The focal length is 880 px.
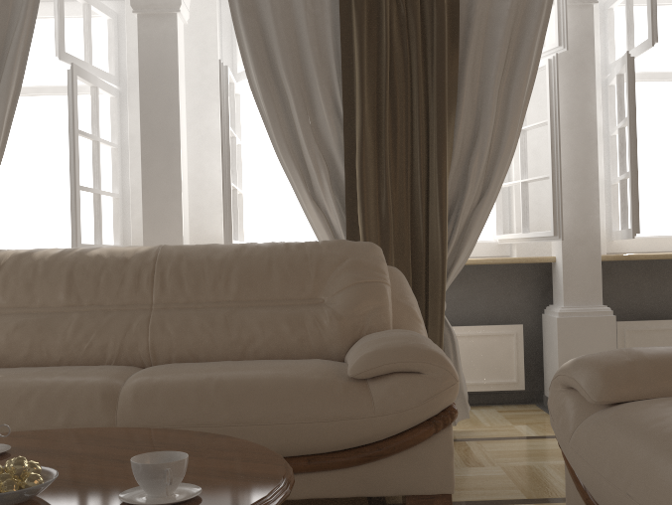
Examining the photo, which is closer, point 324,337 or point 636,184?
point 324,337

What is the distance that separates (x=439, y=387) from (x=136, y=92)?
2.84m

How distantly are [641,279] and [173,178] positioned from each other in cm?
259

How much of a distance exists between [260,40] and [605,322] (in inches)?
86.5

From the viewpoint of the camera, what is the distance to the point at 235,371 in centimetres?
281

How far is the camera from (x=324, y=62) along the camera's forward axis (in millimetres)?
4093

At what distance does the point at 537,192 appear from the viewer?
4.83 meters

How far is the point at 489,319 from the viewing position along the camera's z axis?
4.82 metres

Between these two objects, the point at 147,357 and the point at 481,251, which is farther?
the point at 481,251

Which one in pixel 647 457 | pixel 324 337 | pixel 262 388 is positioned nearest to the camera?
pixel 647 457

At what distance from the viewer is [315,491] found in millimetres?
2729

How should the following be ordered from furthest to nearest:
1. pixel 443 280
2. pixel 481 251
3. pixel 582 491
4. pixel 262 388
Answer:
pixel 481 251
pixel 443 280
pixel 262 388
pixel 582 491

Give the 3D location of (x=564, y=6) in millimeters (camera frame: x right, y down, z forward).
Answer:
(1120, -1205, 4301)

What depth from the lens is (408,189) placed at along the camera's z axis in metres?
4.06

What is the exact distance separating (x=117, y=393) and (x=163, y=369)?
0.19 meters

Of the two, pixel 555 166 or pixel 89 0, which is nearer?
pixel 555 166

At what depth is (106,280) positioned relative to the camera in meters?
3.32

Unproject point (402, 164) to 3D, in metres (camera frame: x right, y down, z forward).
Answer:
(0.31, -0.40, 4.05)

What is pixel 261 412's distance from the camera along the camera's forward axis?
2685 millimetres

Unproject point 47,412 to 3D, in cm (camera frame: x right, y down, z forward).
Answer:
(-88, 48, 268)

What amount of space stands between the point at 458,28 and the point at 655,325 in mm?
1958

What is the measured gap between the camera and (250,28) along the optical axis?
13.4ft

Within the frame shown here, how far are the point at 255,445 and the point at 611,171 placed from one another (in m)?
3.45
